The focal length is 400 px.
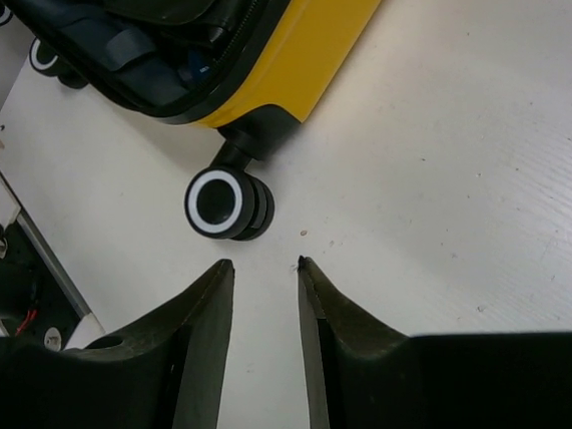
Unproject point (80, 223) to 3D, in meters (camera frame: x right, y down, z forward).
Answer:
(-0.233, 0.010, 0.443)

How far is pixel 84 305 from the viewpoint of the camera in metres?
0.417

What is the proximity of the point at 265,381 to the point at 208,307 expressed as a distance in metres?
0.225

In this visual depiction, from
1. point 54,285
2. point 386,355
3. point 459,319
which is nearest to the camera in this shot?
point 386,355

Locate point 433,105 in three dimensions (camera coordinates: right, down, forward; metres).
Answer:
(0.100, -0.074, 0.270)

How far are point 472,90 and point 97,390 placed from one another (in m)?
0.276

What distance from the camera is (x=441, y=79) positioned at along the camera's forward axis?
0.270 m

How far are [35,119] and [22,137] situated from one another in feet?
0.117

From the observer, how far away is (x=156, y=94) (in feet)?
0.928

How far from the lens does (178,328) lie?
3.23 inches

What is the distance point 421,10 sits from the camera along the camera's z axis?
0.933 feet

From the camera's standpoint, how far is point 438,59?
273mm

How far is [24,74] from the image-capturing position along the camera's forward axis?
0.567 meters

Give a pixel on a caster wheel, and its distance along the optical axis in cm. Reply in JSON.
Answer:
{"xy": [219, 202], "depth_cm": 28.6}

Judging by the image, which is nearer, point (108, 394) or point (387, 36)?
point (108, 394)

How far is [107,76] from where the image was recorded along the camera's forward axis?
0.284 metres

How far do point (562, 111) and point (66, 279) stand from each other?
0.475 m

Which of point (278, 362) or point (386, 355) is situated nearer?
point (386, 355)
